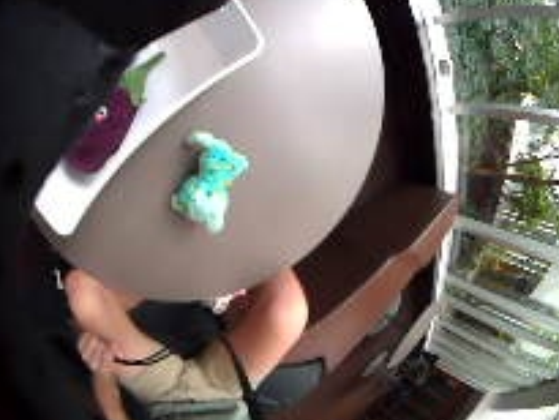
**What is the depth value of pixel 489,230, in inches?**
roughly 52.8 inches

**How much distance lies between pixel 353,1 and pixel 238,216, point to point, in inches?**
roughly 22.8 inches

**What distance separates pixel 396,255 from pixel 402,246, in inches?**
roughly 2.3 inches

**Could you estimate how much farther pixel 238,216 is from the camera than pixel 214,145, in inches?**
roughly 4.9 inches

**How much distance lies between pixel 328,148 and pixel 214,145, point to point, in inches?**
roughly 10.6 inches

